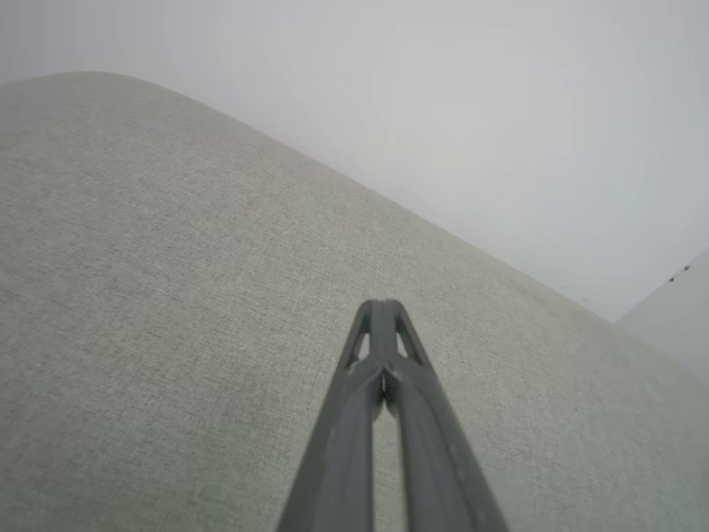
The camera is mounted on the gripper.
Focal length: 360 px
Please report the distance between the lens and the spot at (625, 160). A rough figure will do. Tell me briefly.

Somewhere near 0.60 m.

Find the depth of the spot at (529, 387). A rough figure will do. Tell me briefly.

The camera is 0.30 m from the spot at (529, 387).

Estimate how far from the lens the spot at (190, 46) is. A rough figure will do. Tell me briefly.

Roughly 0.57 m.

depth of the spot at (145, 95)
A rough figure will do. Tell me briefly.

Looks like 0.42 m.

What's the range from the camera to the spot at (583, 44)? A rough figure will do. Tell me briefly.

It's 0.50 m away.

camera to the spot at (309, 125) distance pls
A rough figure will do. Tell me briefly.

I'd say 0.63 m.

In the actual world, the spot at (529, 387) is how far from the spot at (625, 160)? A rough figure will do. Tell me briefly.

Estimated: 0.54 m.

